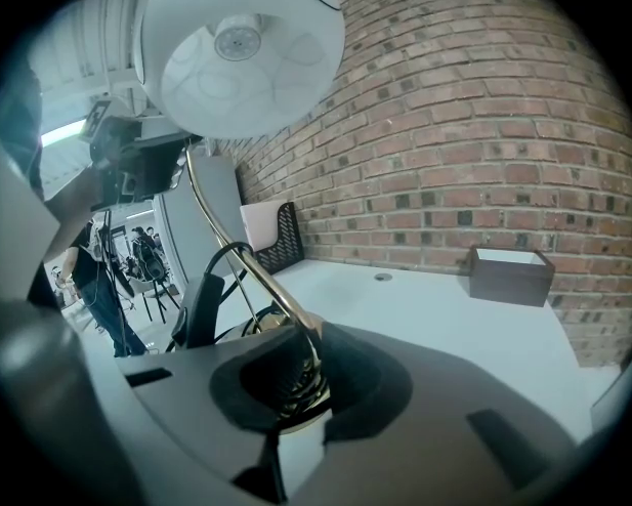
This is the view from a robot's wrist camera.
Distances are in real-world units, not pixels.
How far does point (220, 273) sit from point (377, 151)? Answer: 105.9 centimetres
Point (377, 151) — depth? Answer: 41.3 centimetres
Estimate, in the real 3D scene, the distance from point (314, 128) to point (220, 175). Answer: 71.1 centimetres
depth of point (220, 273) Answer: 91.0 centimetres
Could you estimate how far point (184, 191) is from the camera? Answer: 70.3 centimetres
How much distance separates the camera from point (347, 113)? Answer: 41.5 centimetres
